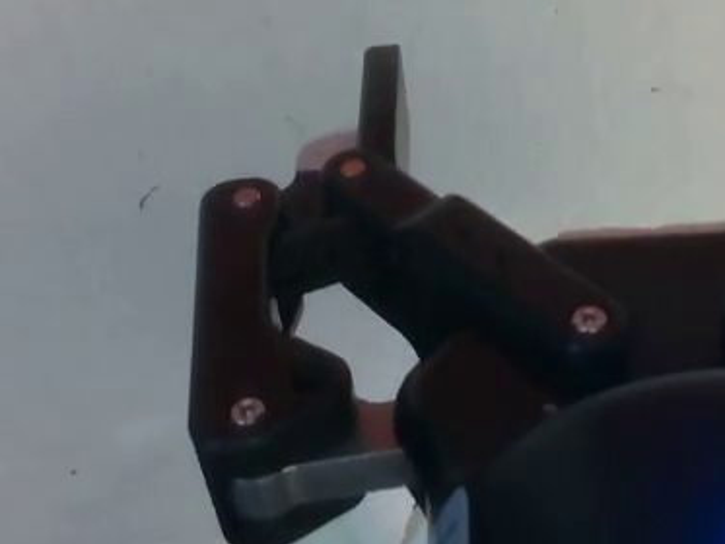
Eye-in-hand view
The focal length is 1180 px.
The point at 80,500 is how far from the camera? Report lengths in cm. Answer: 69.2
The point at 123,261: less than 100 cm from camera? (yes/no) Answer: Yes.
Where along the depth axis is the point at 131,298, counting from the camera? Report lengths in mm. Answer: 575
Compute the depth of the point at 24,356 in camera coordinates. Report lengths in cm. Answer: 60.5
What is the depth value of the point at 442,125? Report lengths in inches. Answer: 19.6
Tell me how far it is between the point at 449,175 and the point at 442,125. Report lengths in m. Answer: 0.028
